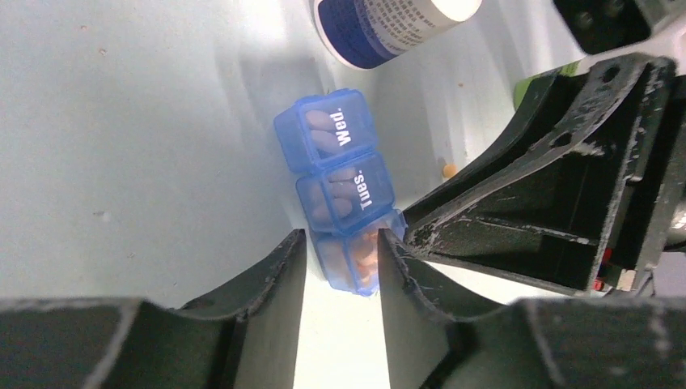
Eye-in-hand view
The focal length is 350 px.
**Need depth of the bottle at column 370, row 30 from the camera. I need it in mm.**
155 millimeters

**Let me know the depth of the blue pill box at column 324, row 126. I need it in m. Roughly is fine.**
0.14 meters

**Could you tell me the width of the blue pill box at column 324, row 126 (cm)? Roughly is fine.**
4 centimeters

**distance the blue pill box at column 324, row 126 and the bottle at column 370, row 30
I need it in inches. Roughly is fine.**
2 inches

